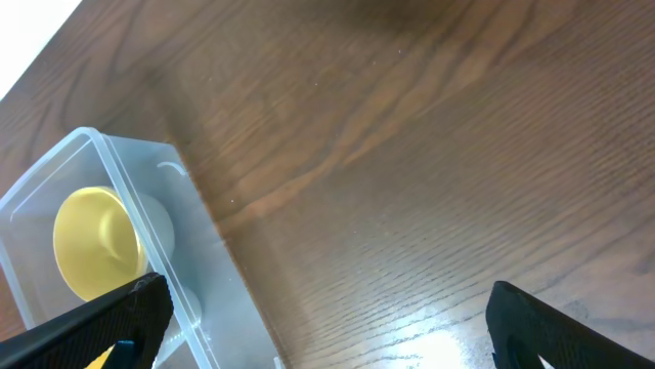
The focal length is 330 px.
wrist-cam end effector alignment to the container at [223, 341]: left: 4.4 inches, then down: 9.3 inches
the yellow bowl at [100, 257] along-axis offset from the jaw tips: 8.4 inches
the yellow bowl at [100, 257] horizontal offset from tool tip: left: 9.5 inches
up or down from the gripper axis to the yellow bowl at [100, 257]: down
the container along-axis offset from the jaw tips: 7.2 inches
